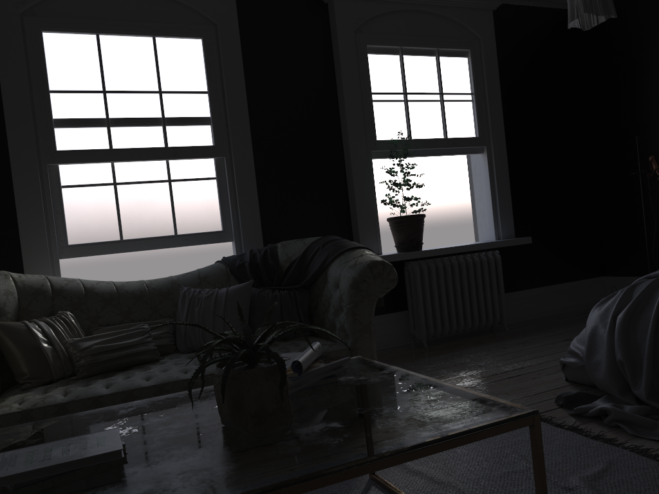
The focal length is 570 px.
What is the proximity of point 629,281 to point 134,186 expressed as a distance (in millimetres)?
5339

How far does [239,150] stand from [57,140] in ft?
4.61

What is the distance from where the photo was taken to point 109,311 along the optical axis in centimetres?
388

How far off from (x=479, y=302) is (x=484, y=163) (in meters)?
1.50

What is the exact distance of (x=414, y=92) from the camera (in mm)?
5643

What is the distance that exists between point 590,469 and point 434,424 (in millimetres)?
1286

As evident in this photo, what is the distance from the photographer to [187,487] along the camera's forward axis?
4.30ft

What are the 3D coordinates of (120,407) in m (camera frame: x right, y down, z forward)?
(-0.77, 0.55, 2.11)

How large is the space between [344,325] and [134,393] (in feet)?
4.32

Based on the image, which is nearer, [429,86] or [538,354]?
[538,354]

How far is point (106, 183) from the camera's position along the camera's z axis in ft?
14.8

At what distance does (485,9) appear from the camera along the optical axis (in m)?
5.95

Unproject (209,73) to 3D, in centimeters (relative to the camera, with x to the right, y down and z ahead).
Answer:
(-101, -156, 480)

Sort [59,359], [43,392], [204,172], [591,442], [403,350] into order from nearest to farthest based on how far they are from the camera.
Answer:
[591,442]
[43,392]
[59,359]
[204,172]
[403,350]

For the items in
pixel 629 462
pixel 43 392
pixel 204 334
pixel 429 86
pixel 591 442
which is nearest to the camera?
pixel 629 462

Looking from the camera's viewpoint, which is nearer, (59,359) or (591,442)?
(591,442)

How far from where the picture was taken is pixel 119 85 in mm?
4532

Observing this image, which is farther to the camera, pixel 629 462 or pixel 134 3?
pixel 134 3

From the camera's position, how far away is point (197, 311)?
3.85m

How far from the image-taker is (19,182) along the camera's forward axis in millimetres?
4187

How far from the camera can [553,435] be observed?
2.85 meters

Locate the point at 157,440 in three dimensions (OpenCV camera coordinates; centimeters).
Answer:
(-50, 53, 168)

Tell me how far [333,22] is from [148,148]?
2.11 m
